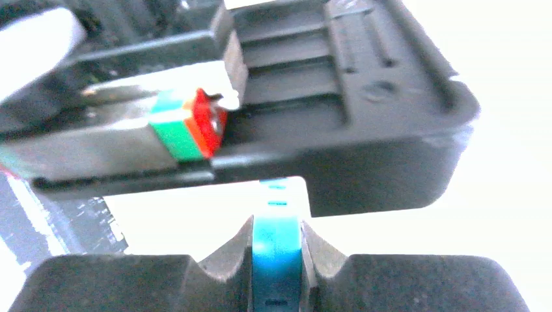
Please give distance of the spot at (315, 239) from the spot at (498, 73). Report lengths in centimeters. 23.8 centimeters
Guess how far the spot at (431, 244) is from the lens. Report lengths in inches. 10.6 inches
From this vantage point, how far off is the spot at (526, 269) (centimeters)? 27.2 centimeters
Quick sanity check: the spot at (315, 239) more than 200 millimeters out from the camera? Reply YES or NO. NO
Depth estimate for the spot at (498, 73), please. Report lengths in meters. 0.230 meters
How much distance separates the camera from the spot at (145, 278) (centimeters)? 3.2 centimeters
